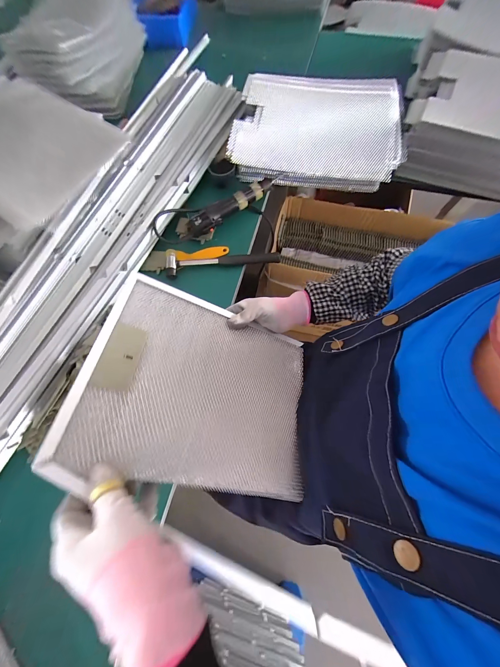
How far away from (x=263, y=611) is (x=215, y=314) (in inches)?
33.84

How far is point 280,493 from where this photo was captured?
0.348 m

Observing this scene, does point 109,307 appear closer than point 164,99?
Yes

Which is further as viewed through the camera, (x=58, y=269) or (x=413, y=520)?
(x=58, y=269)

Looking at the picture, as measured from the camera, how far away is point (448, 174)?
51.3 centimetres

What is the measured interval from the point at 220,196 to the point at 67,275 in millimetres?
379

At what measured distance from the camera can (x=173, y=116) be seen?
556 mm

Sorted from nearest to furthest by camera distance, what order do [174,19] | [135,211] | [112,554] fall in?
1. [112,554]
2. [135,211]
3. [174,19]

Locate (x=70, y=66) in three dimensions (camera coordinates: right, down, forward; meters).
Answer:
(-0.391, -0.583, 0.541)

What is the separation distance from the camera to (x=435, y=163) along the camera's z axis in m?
0.503

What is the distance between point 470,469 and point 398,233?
0.745 m

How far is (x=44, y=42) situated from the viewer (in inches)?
20.26

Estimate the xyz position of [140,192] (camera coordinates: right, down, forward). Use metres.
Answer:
(-0.241, -0.311, 0.546)

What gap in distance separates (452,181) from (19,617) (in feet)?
3.558

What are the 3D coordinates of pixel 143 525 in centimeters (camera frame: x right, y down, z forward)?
(-8.5, 15.2, 19.7)

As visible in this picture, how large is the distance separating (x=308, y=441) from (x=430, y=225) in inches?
28.34

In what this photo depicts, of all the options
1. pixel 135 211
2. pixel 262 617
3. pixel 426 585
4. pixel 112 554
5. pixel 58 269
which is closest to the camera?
pixel 426 585

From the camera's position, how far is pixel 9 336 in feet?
1.431

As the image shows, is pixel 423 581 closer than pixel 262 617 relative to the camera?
Yes

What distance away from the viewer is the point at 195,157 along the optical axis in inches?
22.23

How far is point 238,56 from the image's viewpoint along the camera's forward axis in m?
0.621

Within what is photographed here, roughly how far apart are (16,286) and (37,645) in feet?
1.822

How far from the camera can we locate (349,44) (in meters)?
0.584
